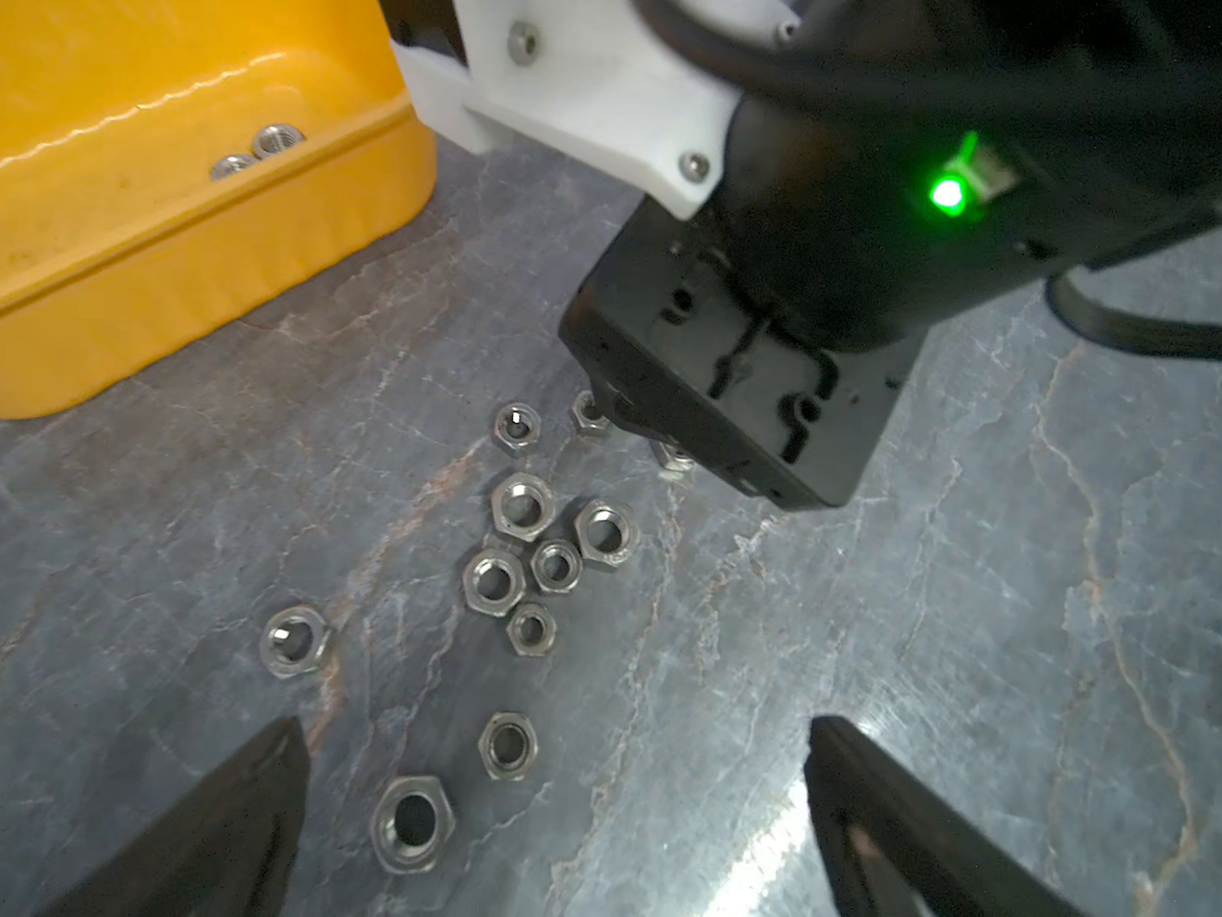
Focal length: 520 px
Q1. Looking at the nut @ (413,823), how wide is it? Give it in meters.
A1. That'd be about 0.026 meters.

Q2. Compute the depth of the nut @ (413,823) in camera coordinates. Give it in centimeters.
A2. 16.6 centimeters or so.

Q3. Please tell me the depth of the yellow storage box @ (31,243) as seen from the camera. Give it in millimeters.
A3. Roughly 233 millimeters from the viewpoint.

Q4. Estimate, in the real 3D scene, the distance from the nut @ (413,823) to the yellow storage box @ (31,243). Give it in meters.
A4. roughly 0.285 meters

